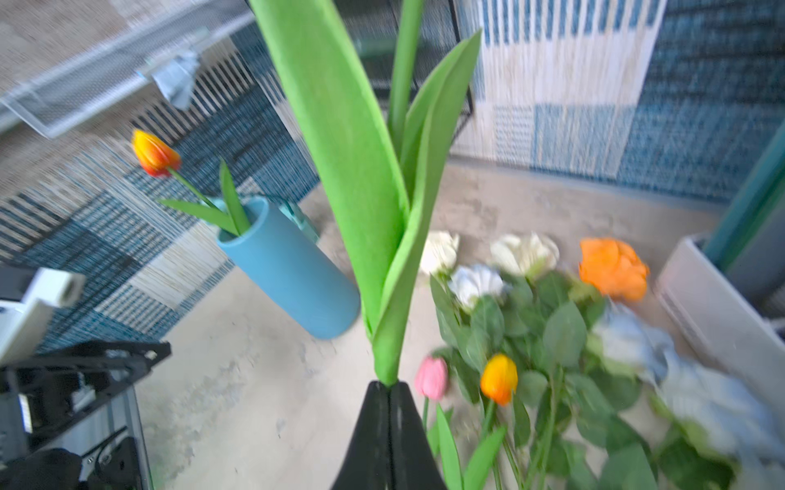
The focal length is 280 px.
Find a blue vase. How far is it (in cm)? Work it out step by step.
Position in the image: (282, 261)
Edges: (268, 295), (316, 246)
Size in the image = √((316 − 268)² + (295 − 246)²) = 69 px
Actual size ≈ 8.4 cm
Distance from the camera = focal length × actual size / size in the image = 280 × 8.4 / 69 = 34.1 cm
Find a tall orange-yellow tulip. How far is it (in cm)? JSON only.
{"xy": [159, 159], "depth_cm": 27.9}
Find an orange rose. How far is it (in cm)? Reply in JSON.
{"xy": [614, 269], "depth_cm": 30.8}
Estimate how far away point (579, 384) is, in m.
0.274
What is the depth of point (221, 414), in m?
0.429
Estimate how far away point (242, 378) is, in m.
0.455
